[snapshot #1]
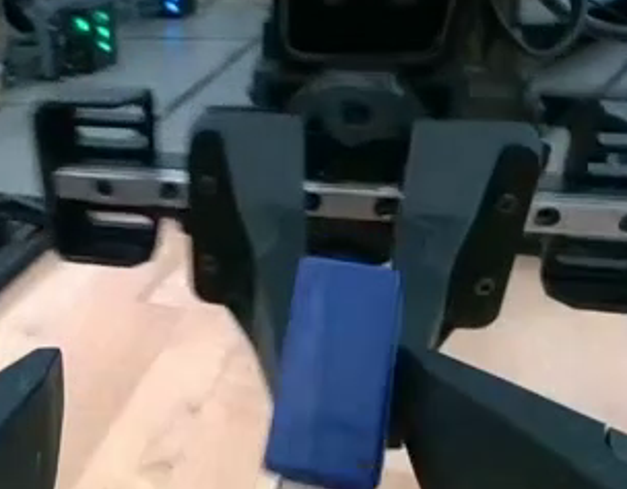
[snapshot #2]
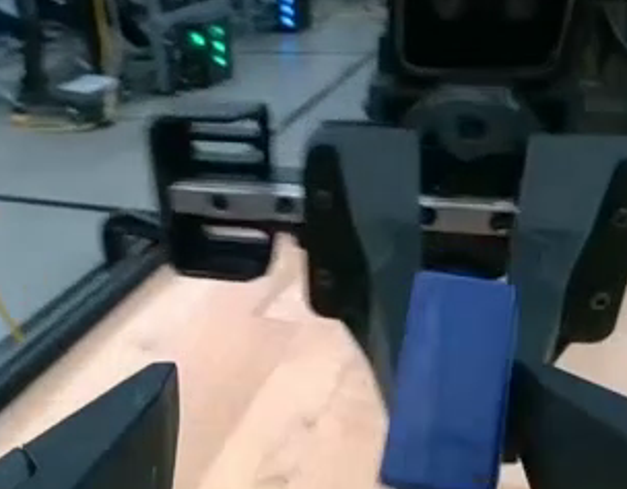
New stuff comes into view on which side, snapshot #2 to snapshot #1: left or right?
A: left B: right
B: right
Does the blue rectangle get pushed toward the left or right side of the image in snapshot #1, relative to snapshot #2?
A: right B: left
B: left
